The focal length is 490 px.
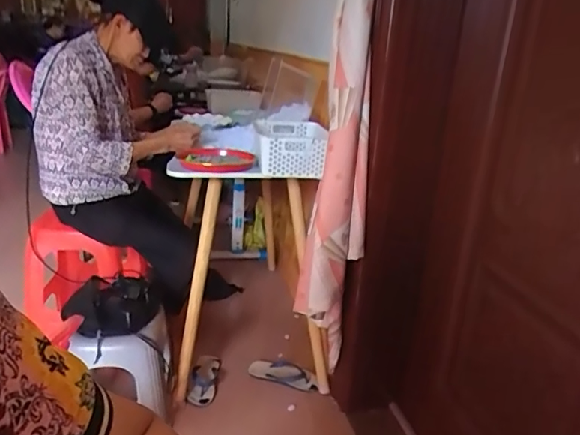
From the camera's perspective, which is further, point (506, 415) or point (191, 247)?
point (191, 247)

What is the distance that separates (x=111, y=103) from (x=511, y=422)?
135.5 centimetres

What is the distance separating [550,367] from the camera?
3.212ft

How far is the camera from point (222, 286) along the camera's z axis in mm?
2206

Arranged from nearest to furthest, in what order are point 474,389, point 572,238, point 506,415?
point 572,238, point 506,415, point 474,389

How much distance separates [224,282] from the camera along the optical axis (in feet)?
7.164

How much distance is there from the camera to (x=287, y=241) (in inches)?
97.77

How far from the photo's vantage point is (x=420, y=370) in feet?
4.903

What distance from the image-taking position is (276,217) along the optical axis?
2499 mm

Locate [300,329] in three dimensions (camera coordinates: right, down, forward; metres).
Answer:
(0.043, 0.477, 2.085)

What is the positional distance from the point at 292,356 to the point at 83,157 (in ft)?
3.806

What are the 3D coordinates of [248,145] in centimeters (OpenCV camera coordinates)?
(-13.3, -22.9, 156.7)

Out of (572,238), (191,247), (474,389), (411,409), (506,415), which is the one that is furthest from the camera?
(191,247)

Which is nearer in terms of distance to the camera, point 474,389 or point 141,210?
point 474,389

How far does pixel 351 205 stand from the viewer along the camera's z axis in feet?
4.084

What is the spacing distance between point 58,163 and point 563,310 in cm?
133.6

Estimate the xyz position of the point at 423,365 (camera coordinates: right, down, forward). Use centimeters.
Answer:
(40.7, 45.0, 148.8)

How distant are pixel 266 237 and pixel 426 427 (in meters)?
1.302

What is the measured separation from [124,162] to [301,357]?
1.088 metres

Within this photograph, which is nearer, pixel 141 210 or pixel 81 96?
pixel 81 96

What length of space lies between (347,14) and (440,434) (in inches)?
44.29

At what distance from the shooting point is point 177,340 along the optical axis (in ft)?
5.666

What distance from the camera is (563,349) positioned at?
0.926 m
